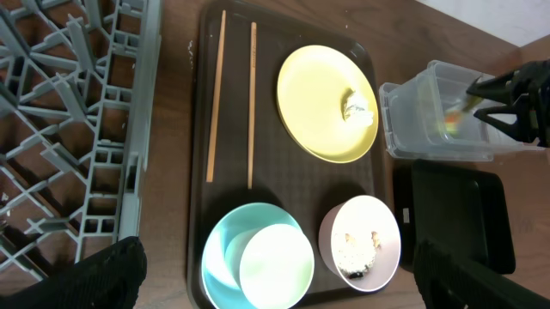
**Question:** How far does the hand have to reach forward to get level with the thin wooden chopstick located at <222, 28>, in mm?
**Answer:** approximately 345 mm

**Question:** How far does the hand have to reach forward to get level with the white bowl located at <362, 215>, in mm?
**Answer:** approximately 254 mm

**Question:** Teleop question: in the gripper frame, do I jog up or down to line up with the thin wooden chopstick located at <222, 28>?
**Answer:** up

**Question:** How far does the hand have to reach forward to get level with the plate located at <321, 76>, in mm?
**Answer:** approximately 379 mm

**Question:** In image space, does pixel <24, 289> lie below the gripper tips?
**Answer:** yes

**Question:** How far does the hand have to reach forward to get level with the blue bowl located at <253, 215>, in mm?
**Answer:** approximately 169 mm

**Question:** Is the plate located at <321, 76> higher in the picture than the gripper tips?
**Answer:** yes

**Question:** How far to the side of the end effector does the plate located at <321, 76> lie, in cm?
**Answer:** 7.0 cm to the right

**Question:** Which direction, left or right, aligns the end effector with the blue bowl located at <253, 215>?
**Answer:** left

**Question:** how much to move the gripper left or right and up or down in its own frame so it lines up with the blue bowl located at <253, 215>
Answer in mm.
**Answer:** 25 mm to the left; 118 mm down

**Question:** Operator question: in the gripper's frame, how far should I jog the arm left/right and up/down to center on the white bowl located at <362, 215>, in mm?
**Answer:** 124 mm to the right; 185 mm down

